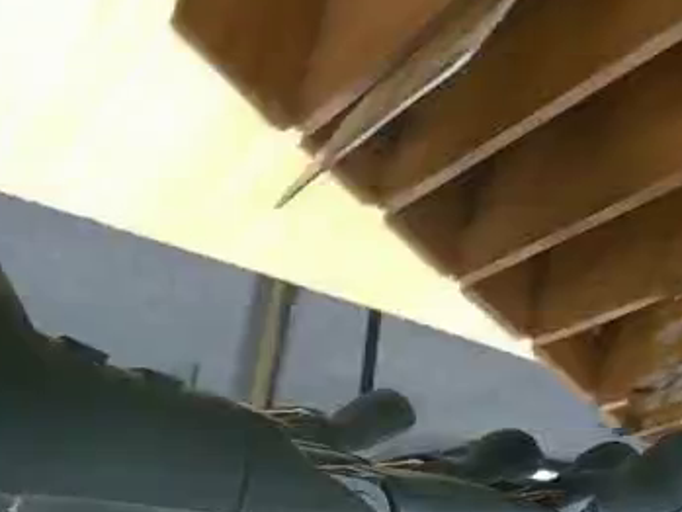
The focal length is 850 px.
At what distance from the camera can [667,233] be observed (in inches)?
7.04

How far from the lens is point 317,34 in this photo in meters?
0.208

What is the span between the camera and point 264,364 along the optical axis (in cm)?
114.2

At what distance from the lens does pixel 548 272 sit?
21.0 centimetres

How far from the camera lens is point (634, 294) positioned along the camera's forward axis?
0.181 meters

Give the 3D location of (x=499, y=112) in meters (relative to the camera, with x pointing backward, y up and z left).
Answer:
(-0.162, 0.028, -0.031)

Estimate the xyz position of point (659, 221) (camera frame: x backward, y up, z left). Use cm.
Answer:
(-18.2, 0.8, -7.2)

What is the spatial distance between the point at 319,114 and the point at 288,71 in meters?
0.018

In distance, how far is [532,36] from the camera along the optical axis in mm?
162

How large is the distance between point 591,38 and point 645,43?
1.4 cm

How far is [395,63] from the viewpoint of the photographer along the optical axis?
16.7 cm

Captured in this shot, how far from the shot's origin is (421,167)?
0.595 feet

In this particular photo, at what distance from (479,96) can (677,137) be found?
0.041 m

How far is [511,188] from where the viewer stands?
7.62 inches

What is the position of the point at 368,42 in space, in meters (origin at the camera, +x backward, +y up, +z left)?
(-0.179, 0.045, -0.006)
